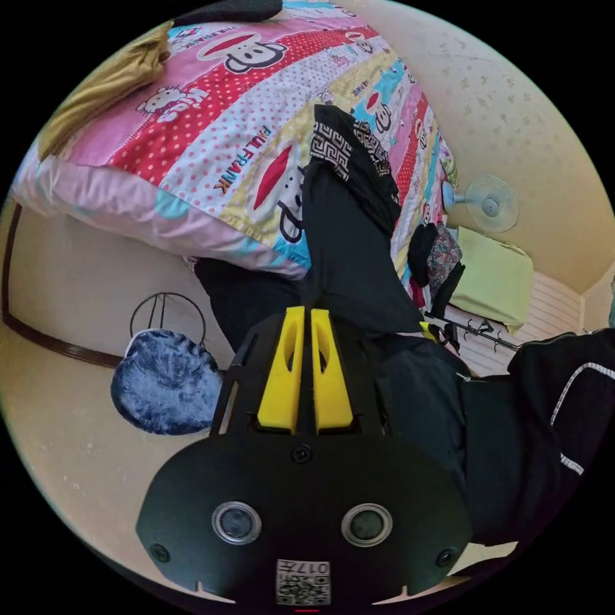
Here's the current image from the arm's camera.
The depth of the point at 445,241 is 0.695 meters.
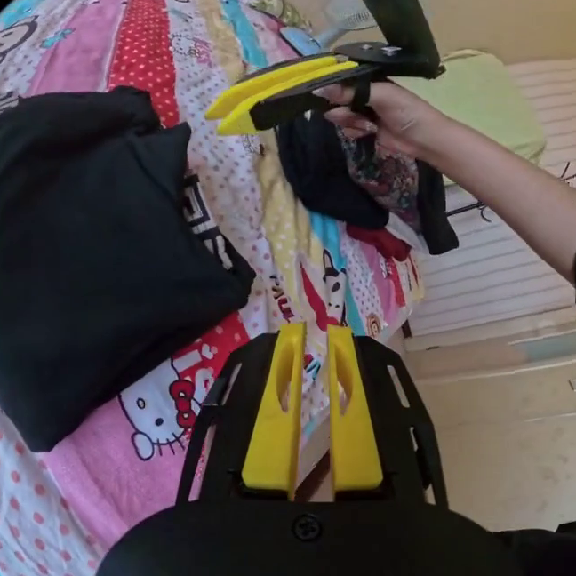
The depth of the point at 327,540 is 0.034 meters.
